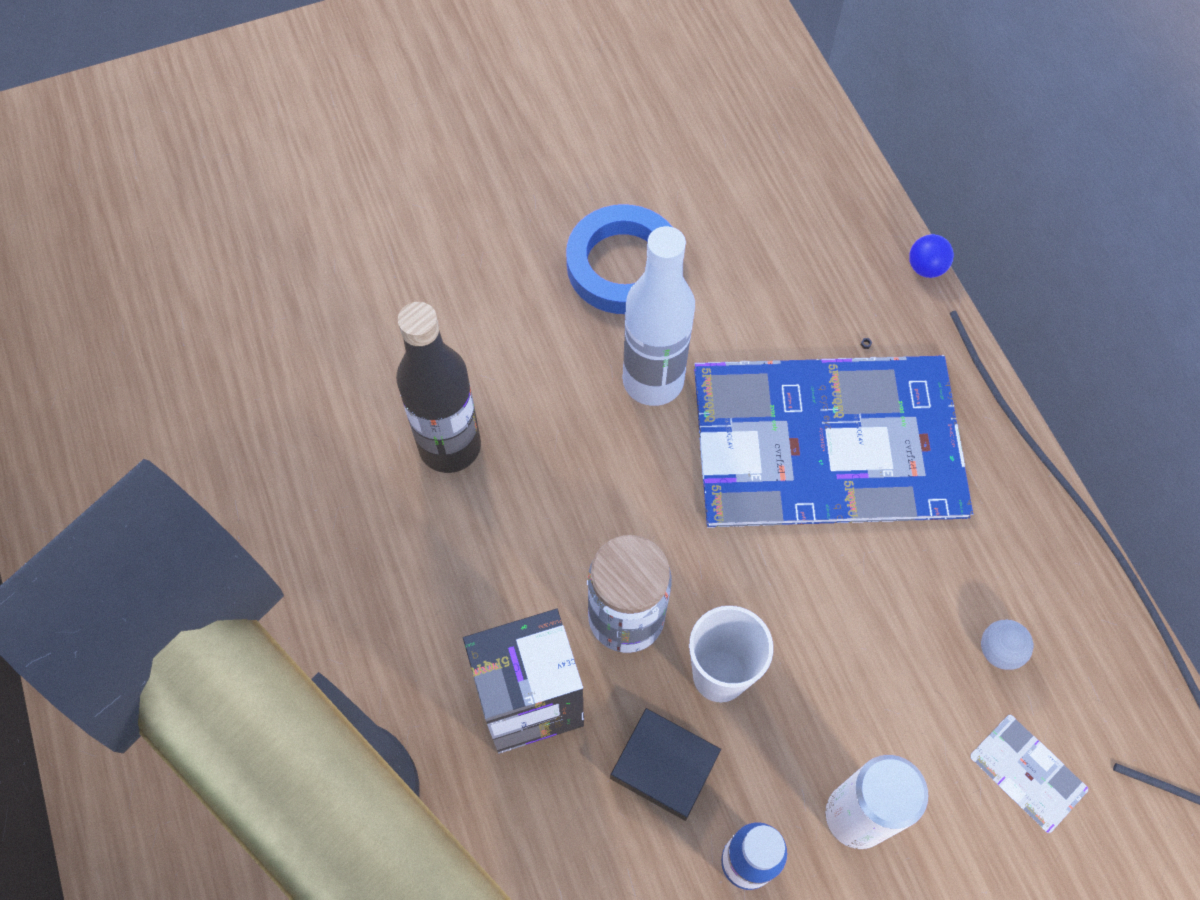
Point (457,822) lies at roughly 996 mm from the camera.
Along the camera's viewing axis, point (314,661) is 1051 mm out.
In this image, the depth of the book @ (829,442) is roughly 1131 mm.
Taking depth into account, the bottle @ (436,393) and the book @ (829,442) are 380 mm apart.
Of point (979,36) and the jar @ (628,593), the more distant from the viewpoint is point (979,36).
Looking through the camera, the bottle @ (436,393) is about 992 mm away.
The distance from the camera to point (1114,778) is 1013 mm.
